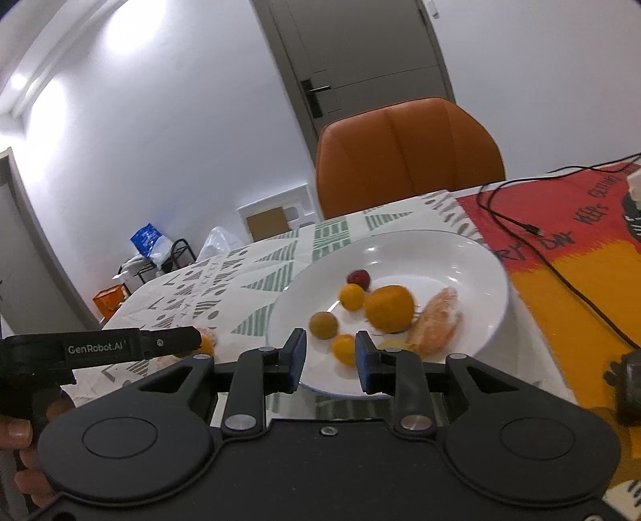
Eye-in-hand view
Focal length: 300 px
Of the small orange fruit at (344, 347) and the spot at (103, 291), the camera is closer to the small orange fruit at (344, 347).
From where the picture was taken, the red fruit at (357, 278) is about 0.296 m away.
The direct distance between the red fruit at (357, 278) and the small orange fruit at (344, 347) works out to 0.091 m.
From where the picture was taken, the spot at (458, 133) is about 0.648 m away.
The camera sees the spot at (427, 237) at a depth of 0.298 m.
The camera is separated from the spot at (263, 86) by 1.418 m.
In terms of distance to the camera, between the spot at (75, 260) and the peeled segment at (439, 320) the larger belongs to the spot at (75, 260).
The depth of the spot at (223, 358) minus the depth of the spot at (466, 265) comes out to 0.039 m.
